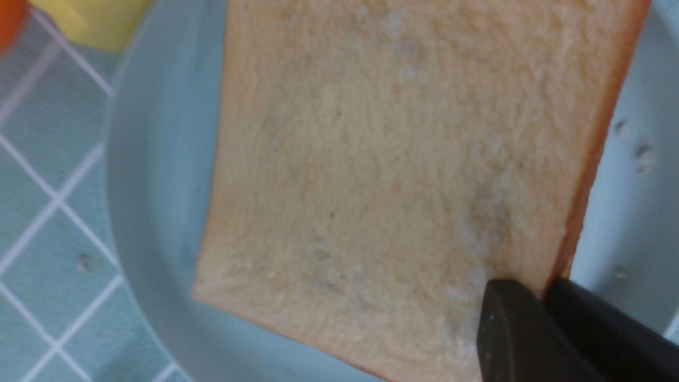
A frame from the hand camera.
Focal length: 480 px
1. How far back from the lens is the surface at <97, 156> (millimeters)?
About 181 millimeters.
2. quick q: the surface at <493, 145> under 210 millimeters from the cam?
Yes.
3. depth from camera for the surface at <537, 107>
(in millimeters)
About 106 millimeters.
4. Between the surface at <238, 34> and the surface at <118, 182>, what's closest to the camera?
The surface at <238, 34>.
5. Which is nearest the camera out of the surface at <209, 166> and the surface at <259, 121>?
The surface at <259, 121>.
